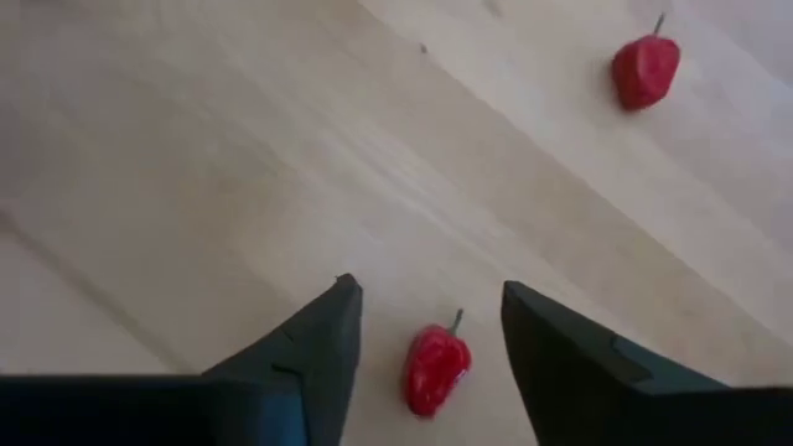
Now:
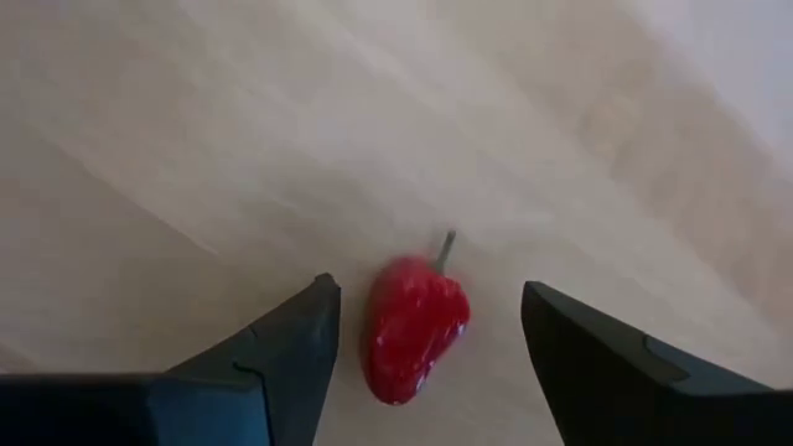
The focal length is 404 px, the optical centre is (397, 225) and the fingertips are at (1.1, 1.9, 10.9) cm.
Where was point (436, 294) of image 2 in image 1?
[450, 348]
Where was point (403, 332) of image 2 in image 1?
[429, 371]
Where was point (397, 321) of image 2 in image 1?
[425, 364]
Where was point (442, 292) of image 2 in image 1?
[454, 347]
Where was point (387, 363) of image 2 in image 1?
[418, 391]
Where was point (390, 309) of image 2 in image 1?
[421, 357]
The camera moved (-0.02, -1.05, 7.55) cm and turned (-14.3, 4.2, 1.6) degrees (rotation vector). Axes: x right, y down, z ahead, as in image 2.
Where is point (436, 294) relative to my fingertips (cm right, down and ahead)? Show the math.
In image 1: (450, 348)
Lens distortion: small
Without the rotation = (450, 348) rotated by (14.3, -4.2, -1.6) degrees = (420, 242)
Disparity in y = 242 - 294 = -52 px
Pixels from centre = 242 - 225 = 17 px
Depth = (focal length · move down - pixels from centre · move ahead) / disparity = (404 · (-1.05) - 17 · 7.55) / (-52) = (-424.2 - 128.35) / (-52) = -552.55 / (-52) = 10.6 cm
Right of the camera = (x - centre x) · depth / focal length = (436 - 397) · 10.6 / 404 = 1.0 cm
Down from the camera = (y - centre y) · depth / focal length = (294 - 225) · 10.6 / 404 = 1.8 cm
From the fingertips = (right, down, depth) - fingertips = (1.0, 1.8, 10.6) - (1.1, 1.9, 10.9) = (-0.1, -0.1, -0.3) cm
Between the fingers? yes
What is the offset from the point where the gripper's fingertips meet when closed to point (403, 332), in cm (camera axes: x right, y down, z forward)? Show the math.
In image 1: (429, 371)
Lens distortion: small
Without the rotation = (429, 371) rotated by (14.3, -4.2, -1.6) degrees = (401, 264)
Disparity in y = 264 - 332 = -68 px
Pixels from centre = 264 - 225 = 39 px
Depth = (focal length · move down - pixels from centre · move ahead) / disparity = (404 · (-1.05) - 39 · 7.55) / (-68) = (-424.2 - 294.45) / (-68) = -718.65 / (-68) = 10.6 cm
Right of the camera = (x - centre x) · depth / focal length = (403 - 397) · 10.6 / 404 = 0.2 cm
Down from the camera = (y - centre y) · depth / focal length = (332 - 225) · 10.6 / 404 = 2.8 cm
From the fingertips = (right, down, depth) - fingertips = (0.2, 2.8, 10.6) - (1.1, 1.9, 10.9) = (-0.9, 0.9, -0.3) cm
Between the fingers? yes
